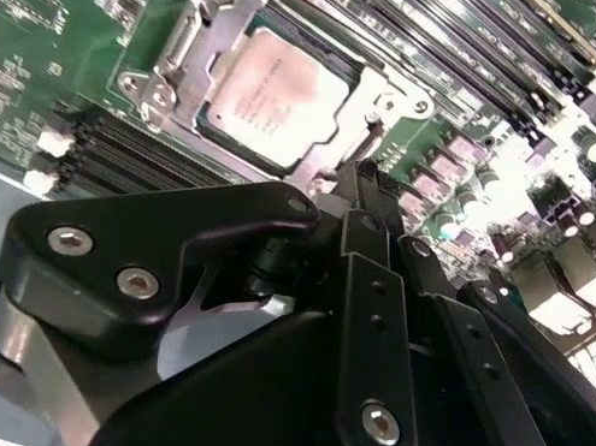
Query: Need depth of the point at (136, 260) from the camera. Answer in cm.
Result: Maybe 7.8 centimetres.
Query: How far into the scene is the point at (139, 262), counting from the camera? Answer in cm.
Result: It's about 7.8 centimetres away.
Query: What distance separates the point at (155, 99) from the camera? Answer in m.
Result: Estimated at 0.177 metres.
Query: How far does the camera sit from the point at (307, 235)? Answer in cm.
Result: Maybe 11.2 centimetres.
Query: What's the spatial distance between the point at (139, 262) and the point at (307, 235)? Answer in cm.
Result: About 4.4 centimetres, straight-line.
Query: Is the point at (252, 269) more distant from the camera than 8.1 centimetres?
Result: Yes
